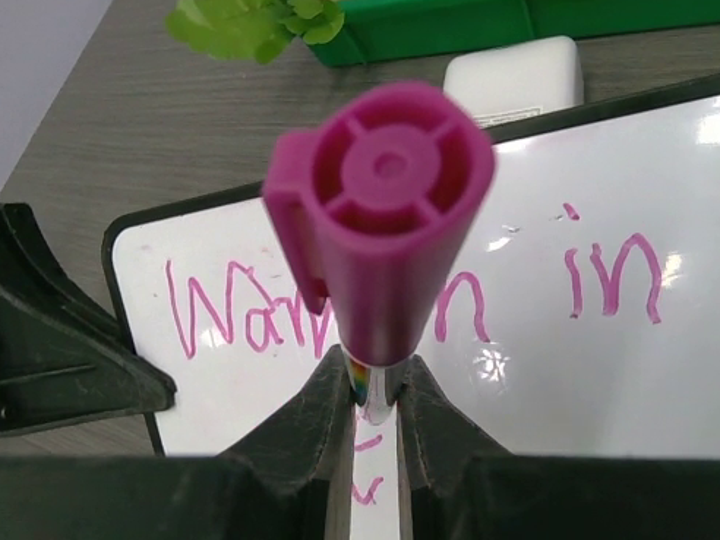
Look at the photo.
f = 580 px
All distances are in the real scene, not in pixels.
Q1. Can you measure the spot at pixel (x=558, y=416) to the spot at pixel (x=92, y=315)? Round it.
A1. Best guess: 0.21 m.

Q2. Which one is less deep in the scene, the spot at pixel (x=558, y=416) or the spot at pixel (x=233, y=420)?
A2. The closer one is the spot at pixel (x=558, y=416).

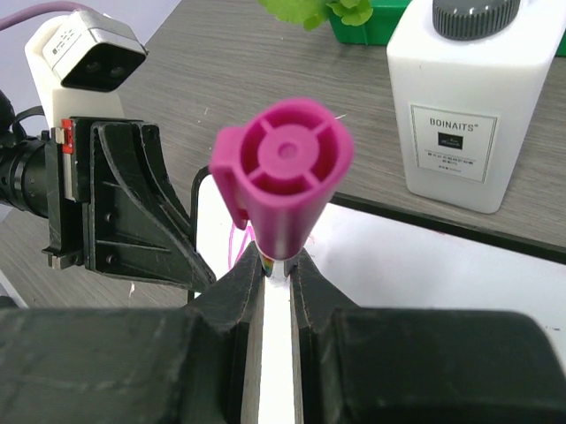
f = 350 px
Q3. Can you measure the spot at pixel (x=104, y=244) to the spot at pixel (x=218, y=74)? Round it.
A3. Best guess: 0.34 m.

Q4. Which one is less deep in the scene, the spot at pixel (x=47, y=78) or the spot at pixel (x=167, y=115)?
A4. The closer one is the spot at pixel (x=47, y=78).

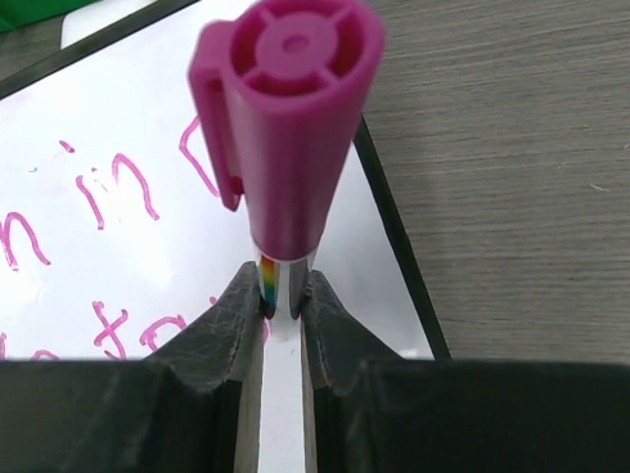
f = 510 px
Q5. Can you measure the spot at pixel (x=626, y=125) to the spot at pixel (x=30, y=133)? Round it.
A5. Best guess: 0.26 m.

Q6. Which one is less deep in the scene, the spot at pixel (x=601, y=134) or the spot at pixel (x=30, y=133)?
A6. The closer one is the spot at pixel (x=30, y=133).

